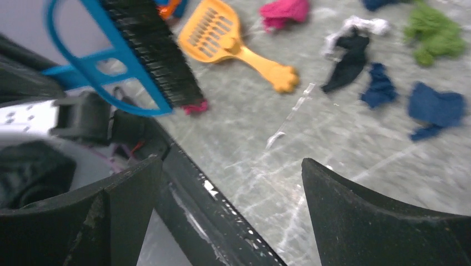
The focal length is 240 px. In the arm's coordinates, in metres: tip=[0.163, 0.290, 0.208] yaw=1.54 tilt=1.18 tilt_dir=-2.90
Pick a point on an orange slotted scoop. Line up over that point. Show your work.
Orange slotted scoop: pixel (210, 40)
Where the gripper would land: (318, 176)
Gap right in the image ≈ -0.173 m
Gap up in the image ≈ 0.250 m
Image right, in the arm's axes = (cos(yaw), sin(yaw)) = (cos(1.54), sin(1.54)) = (0.031, 1.000)
Image up, in the arm's axes = (-sin(yaw), cos(yaw)) = (-1.000, 0.031)
Move = gap right × image right + gap up × image up = -0.173 × (0.031, 1.000) + 0.250 × (-1.000, 0.031) = (-0.255, -0.165) m
Goal = tip + move = (0.163, 0.290) + (-0.255, -0.165) = (-0.092, 0.125) m
Length of the move = √((-0.255)² + (-0.165)²) = 0.304 m
Lined up before the move (within 0.02 m)? 0.304 ≥ 0.02, so no
